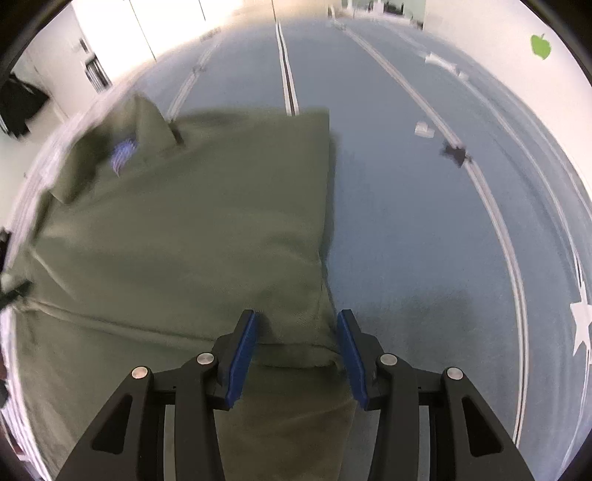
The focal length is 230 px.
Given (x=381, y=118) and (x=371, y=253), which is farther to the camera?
(x=381, y=118)

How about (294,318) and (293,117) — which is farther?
(293,117)

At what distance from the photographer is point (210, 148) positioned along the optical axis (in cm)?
15.6

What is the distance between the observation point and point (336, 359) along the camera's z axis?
10.7 centimetres

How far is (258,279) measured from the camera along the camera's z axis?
0.395 feet

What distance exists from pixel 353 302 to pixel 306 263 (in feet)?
0.12

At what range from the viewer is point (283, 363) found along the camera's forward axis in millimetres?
106

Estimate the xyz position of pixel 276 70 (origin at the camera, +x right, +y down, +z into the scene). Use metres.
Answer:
(-0.027, -0.274, 0.265)

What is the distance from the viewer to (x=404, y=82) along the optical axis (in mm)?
236

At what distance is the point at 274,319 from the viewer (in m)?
0.11

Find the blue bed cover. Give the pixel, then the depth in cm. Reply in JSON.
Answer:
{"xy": [425, 229], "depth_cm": 14.0}

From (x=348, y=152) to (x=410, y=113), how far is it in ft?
0.38

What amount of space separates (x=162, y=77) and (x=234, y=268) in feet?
1.66

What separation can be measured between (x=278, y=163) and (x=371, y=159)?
0.08 metres

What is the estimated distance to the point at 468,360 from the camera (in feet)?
0.33

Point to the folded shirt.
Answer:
[192,240]

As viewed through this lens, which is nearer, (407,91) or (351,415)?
(351,415)

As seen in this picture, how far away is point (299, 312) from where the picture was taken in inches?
4.50

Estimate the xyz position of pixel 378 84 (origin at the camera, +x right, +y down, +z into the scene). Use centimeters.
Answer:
(11.4, -22.6, 23.2)
